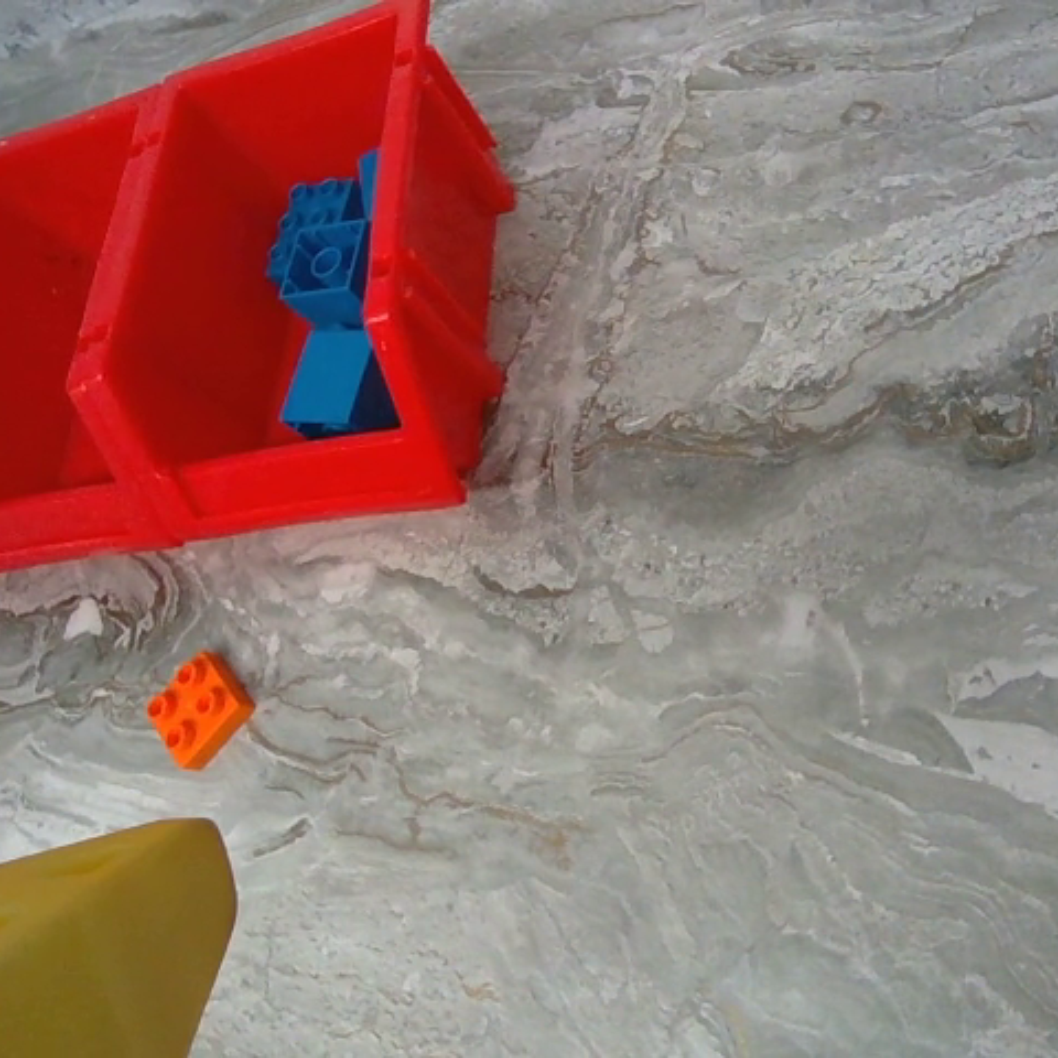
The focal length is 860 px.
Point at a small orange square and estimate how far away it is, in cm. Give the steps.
Pixel: (199, 708)
Endpoints: (166, 746), (233, 673)
Span in the image = √((233 - 166)² + (746 - 673)²) = 99 px
Actual span ≈ 3.5 cm
Depth = focal length · actual span / span in the image = 860 · 3.5 / 99 = 30.4 cm
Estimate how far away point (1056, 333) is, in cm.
26.6
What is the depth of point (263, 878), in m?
0.292
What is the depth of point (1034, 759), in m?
0.228
